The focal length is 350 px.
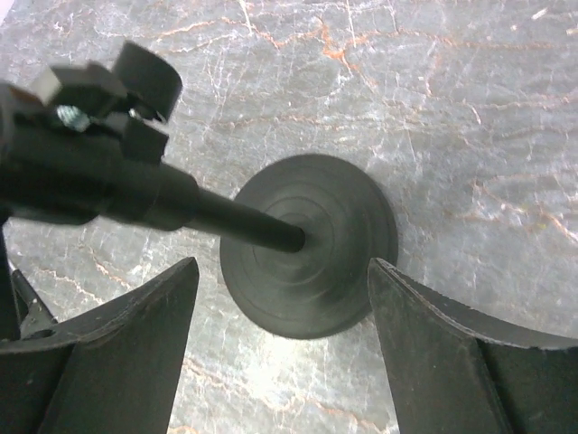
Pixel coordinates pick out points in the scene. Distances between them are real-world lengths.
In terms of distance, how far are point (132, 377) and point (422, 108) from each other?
0.654ft

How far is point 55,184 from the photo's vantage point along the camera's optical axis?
0.255 feet

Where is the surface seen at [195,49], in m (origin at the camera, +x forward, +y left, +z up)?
(0.299, 0.078, 0.144)

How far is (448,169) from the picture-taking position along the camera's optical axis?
0.643 ft

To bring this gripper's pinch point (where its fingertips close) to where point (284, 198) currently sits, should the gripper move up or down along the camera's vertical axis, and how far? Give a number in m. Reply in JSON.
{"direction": "up", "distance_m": 0.033}

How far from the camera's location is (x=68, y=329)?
79 mm

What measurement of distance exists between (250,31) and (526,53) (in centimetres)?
19.0

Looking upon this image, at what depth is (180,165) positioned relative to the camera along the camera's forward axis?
280 millimetres

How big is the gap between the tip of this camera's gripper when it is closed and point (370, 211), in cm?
7.2

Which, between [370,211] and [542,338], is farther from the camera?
[370,211]

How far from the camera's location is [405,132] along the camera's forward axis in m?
0.21

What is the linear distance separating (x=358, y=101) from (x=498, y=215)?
107mm

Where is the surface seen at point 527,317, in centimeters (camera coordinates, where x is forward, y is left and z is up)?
(16.8, -11.5, -4.8)

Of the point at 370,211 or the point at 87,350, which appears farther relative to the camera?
the point at 370,211

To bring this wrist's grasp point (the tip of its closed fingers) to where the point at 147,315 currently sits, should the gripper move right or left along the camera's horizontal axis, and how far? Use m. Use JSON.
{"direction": "left", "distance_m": 0.036}

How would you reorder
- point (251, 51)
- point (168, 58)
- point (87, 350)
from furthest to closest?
point (168, 58) > point (251, 51) > point (87, 350)

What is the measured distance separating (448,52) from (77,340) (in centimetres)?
23.1

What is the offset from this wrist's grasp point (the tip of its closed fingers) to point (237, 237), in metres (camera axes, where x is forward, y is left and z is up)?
(0.000, 0.019, 0.013)

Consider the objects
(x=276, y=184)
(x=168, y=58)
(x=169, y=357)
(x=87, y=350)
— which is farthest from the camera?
(x=168, y=58)

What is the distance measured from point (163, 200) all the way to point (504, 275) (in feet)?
0.54

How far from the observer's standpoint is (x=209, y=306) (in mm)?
242

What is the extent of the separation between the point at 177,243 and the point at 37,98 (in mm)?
197

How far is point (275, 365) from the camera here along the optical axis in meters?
0.21

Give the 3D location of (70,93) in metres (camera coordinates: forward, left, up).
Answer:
(0.075, 0.046, 0.027)

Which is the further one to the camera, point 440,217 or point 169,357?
point 440,217

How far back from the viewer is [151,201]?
0.325 feet

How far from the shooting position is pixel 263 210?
0.22m
